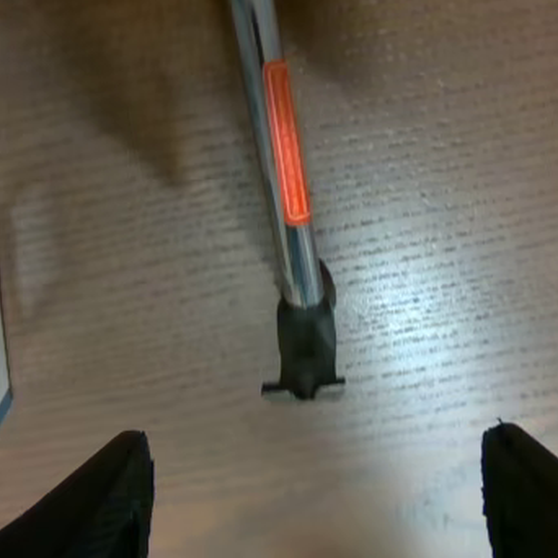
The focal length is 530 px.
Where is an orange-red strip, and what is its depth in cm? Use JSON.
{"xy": [276, 69], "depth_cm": 10.8}
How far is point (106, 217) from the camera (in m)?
0.149
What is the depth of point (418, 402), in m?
0.195
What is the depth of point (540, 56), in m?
0.142
